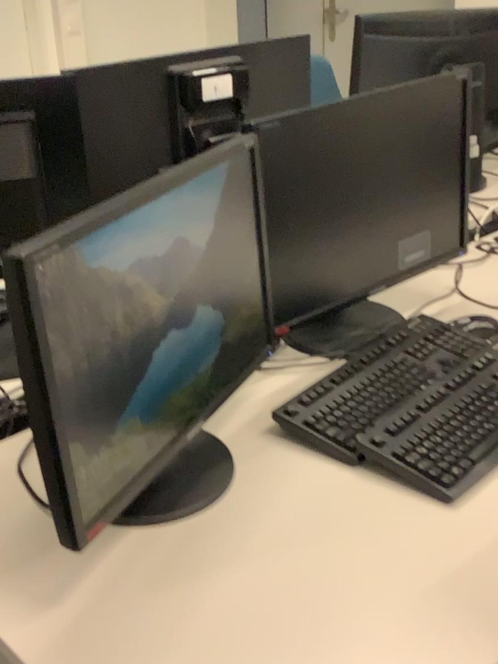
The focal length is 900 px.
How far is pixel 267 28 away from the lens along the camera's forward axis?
4.78 metres

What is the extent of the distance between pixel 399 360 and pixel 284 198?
13.1 inches

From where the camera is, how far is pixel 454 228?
70.7 inches

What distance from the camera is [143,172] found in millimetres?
1746

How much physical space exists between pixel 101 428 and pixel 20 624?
9.4 inches

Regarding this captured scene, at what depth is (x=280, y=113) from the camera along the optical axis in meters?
1.57

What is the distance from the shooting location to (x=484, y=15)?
8.49ft

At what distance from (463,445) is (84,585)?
0.57 meters

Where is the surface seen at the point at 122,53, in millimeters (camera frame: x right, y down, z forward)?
(-655, -1443, 4673)

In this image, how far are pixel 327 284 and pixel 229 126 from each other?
1.38ft

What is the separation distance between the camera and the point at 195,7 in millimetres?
4916

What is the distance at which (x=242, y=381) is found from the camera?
4.80 ft

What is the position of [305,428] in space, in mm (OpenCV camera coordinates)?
(85, 144, 1354)

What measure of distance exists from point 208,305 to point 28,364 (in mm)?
408

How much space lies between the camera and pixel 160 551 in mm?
1148

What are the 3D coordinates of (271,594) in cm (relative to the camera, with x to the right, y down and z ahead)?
(3, 31, 108)

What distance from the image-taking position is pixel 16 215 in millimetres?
1615
